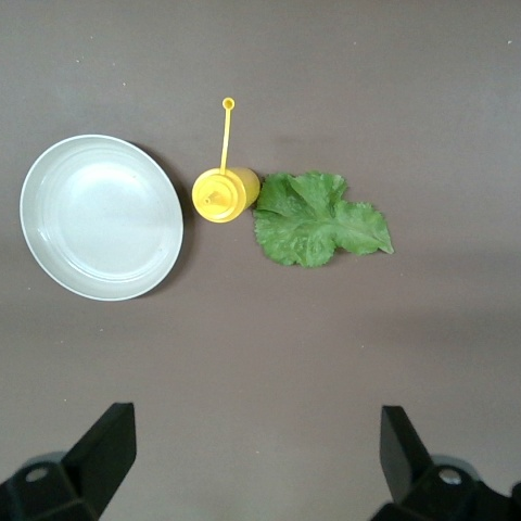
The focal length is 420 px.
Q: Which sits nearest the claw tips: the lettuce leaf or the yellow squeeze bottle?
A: The yellow squeeze bottle.
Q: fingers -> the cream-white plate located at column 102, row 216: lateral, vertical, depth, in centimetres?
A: Left: 21.5 cm, up: 7.5 cm, forward: 36.3 cm.
